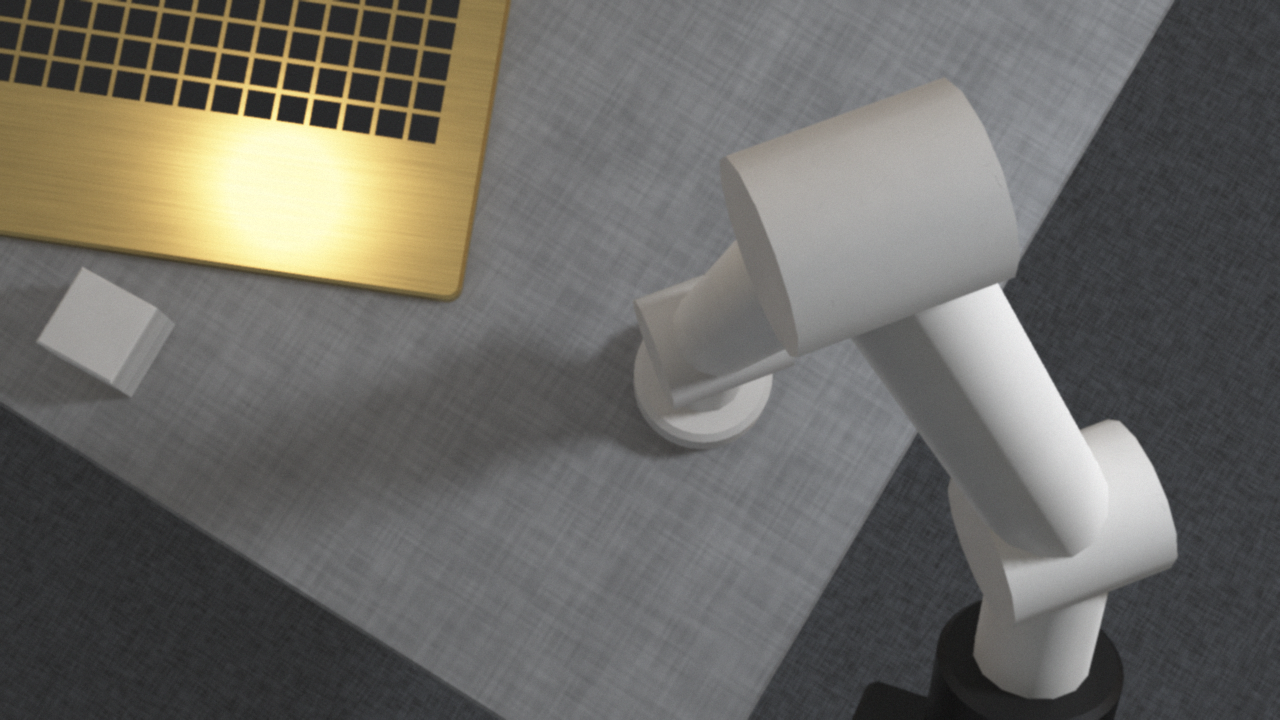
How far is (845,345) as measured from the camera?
111.4 centimetres

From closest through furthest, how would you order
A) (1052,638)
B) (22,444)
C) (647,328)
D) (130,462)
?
(1052,638) → (647,328) → (130,462) → (22,444)

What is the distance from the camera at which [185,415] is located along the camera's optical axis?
1103mm

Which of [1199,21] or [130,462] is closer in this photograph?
[130,462]

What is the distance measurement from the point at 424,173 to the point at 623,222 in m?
0.12

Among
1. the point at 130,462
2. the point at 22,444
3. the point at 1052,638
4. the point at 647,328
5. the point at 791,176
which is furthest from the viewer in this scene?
the point at 22,444

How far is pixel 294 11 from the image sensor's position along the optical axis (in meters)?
1.13

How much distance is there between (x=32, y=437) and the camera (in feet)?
5.92

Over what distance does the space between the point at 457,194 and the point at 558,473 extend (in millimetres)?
168

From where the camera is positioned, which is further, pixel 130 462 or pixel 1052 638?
pixel 130 462

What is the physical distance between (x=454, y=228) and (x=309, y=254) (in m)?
0.08

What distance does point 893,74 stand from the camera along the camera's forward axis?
114.3 cm

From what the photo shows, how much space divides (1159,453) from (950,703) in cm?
112.3

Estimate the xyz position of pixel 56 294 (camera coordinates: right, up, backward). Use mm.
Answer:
(-331, 37, -1114)

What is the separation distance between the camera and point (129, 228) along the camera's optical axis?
3.640 ft

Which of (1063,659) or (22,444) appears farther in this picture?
(22,444)

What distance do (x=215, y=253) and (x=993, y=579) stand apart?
1.834ft

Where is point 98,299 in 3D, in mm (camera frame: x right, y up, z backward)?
(-293, 33, -1065)

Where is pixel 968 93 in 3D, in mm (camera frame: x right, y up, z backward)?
(191, 155, -1142)

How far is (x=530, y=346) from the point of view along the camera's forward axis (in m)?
1.11

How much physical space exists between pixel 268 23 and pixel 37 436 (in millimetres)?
799

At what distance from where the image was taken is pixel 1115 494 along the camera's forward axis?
690 millimetres

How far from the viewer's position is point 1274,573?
1796 mm
